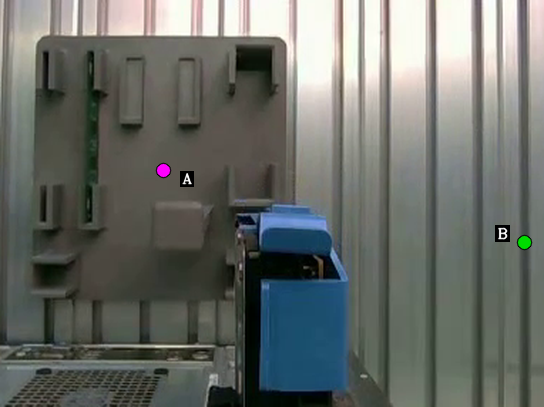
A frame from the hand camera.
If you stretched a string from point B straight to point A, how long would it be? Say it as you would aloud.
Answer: Thirty-one centimetres
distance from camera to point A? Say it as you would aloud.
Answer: Forty-five centimetres
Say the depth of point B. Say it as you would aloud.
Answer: Forty-nine centimetres
